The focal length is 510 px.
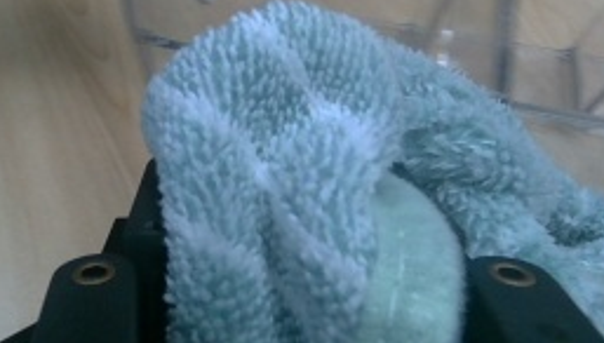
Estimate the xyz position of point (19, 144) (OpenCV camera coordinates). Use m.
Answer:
(-0.141, -0.013, 0.238)

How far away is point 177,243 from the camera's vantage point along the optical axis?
75 millimetres

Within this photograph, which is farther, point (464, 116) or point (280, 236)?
point (464, 116)

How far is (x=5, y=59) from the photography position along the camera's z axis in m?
0.264

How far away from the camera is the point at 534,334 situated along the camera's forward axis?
0.068 meters

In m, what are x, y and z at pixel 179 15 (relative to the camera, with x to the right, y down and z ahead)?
(-0.071, -0.091, 0.287)

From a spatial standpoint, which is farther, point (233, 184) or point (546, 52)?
point (546, 52)

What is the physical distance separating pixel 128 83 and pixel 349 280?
222 mm

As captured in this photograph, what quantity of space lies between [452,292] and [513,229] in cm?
2.8

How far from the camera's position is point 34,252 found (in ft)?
0.696

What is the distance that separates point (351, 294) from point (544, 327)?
24 millimetres

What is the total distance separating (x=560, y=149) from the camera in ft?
0.846

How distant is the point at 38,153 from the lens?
23.6cm

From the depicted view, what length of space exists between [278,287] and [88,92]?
0.218 metres

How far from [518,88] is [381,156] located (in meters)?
0.215

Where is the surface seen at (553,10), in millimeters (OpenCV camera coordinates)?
(137, -90, 304)

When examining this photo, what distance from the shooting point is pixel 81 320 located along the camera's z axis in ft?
0.201

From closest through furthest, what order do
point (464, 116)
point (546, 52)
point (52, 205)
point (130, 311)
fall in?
1. point (130, 311)
2. point (464, 116)
3. point (52, 205)
4. point (546, 52)

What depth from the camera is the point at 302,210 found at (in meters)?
0.076

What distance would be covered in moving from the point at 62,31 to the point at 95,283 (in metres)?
0.253

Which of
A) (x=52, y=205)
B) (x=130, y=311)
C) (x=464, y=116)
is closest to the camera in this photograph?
(x=130, y=311)

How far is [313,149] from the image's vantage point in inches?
3.17

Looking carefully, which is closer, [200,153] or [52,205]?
[200,153]
